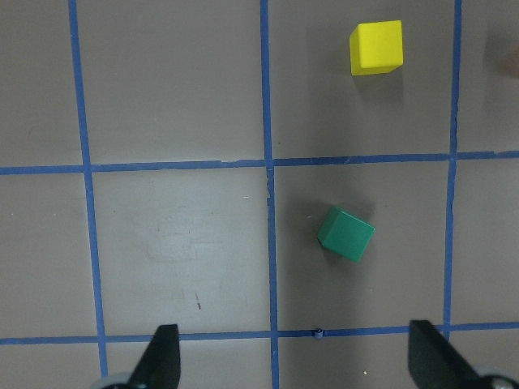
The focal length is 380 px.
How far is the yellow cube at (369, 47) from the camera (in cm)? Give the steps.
Actual span ≈ 5.9 cm
Edge pixels: (350, 49), (402, 46)
Apparent span = √((402 - 350)² + (49 - 46)²) = 52 px
Depth = focal length × actual span / apparent span = 380 × 5.9 / 52 = 43.1 cm
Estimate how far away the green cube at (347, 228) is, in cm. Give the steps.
Actual span ≈ 4.9 cm
Edge pixels: (335, 252), (354, 216)
Apparent span = √((354 - 335)² + (252 - 216)²) = 41 px
Depth = focal length × actual span / apparent span = 380 × 4.9 / 41 = 45.4 cm
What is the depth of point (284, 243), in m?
0.506
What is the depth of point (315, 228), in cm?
50.4
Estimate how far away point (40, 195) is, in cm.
49.6
